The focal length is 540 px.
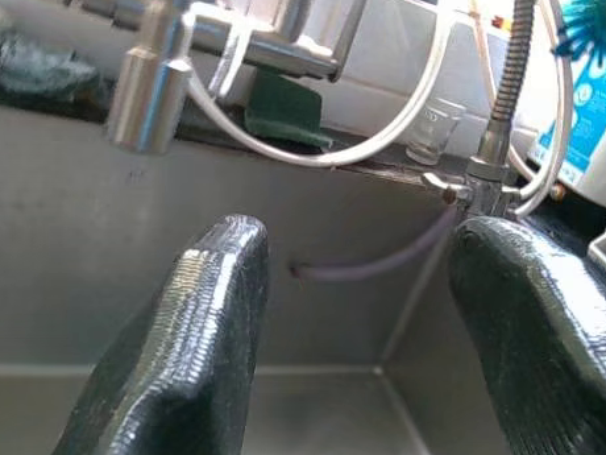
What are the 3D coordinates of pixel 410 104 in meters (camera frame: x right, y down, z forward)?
(0.091, -0.105, 0.440)

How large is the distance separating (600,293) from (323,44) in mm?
369

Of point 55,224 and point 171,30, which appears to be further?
point 55,224

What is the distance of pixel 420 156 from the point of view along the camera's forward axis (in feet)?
1.553

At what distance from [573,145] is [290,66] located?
26.0cm

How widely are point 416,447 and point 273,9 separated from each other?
0.398 m

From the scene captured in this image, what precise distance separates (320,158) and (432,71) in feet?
0.443

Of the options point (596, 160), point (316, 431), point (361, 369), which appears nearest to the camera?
point (596, 160)

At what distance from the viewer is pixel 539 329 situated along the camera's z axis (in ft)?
0.223

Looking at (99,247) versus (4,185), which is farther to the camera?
(99,247)

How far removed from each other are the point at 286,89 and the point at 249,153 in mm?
79

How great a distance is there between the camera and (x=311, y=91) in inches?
17.20

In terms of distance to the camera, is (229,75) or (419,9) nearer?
(229,75)

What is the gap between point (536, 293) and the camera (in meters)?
0.069

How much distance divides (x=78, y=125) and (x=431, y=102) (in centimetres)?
29.0

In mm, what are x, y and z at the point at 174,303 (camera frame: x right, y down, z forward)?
(-16, 10, 67)

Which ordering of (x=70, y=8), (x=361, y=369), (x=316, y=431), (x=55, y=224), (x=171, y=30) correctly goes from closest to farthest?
(x=171, y=30) → (x=70, y=8) → (x=55, y=224) → (x=316, y=431) → (x=361, y=369)

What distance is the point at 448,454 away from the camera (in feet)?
1.490

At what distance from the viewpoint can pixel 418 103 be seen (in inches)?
17.40

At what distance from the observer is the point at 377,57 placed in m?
0.444

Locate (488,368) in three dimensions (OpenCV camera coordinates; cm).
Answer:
(3.1, 2.4, 8.9)

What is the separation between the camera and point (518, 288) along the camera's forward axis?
0.075 m

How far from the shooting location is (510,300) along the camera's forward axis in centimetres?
7.7
